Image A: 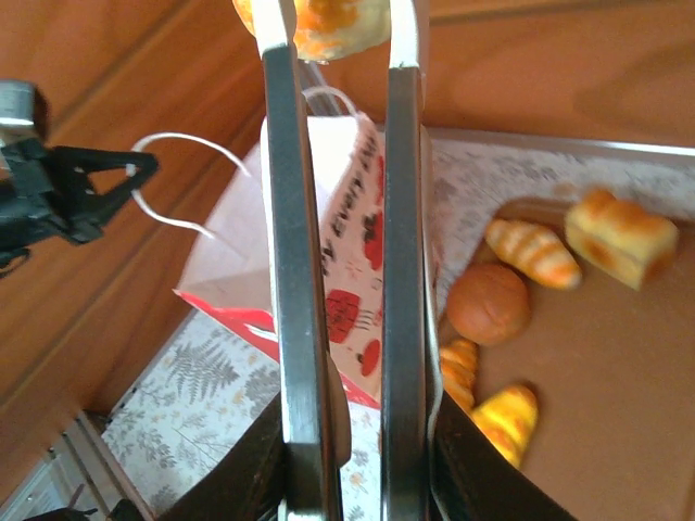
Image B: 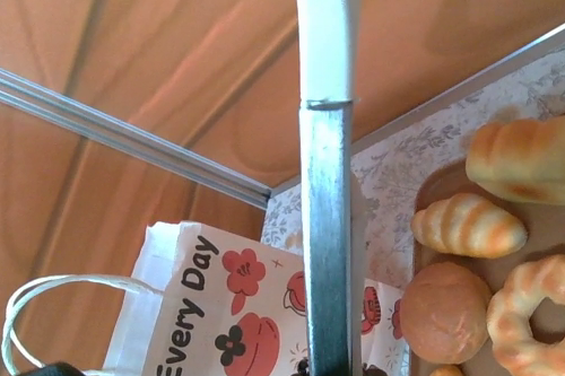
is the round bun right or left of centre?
right
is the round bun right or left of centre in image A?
right
